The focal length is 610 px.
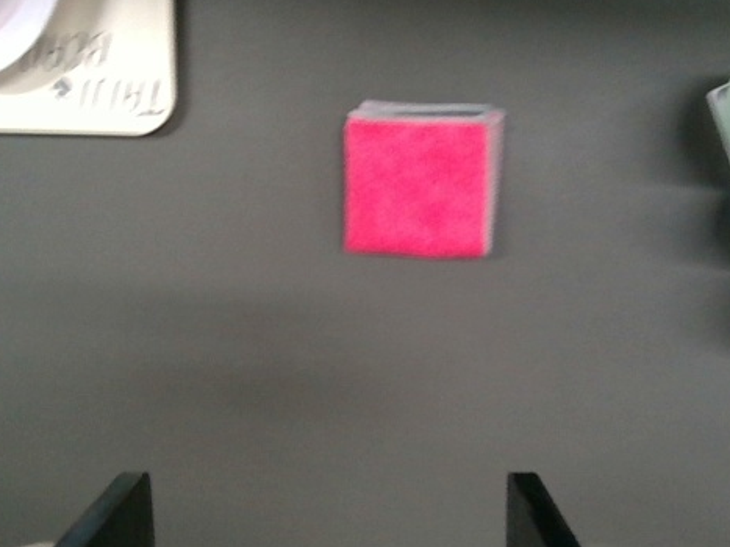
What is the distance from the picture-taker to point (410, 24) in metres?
0.492

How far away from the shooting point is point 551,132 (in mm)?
494

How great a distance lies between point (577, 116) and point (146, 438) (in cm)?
48.9

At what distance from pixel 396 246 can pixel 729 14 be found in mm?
312

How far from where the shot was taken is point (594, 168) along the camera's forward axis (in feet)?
1.622

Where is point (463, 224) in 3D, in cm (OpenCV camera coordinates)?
(8.1, -4.1, 50.0)

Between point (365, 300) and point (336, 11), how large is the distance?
0.799ft

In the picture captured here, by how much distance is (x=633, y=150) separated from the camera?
48.9 cm

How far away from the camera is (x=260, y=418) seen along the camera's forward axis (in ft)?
1.861

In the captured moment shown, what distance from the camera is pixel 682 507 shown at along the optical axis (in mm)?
534

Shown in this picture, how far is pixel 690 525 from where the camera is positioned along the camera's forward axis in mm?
536

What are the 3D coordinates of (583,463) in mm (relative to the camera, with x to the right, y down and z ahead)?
(195, 170, 538)

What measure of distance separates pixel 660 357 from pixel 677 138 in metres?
0.182

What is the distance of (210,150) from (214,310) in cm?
14.3

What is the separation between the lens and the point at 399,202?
503mm

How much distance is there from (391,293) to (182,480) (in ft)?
0.921

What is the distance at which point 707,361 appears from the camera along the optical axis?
51.0 cm

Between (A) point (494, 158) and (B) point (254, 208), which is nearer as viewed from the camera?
(A) point (494, 158)

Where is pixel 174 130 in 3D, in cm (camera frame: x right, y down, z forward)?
(-16.8, -12.6, 53.0)

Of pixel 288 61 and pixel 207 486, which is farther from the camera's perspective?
pixel 207 486
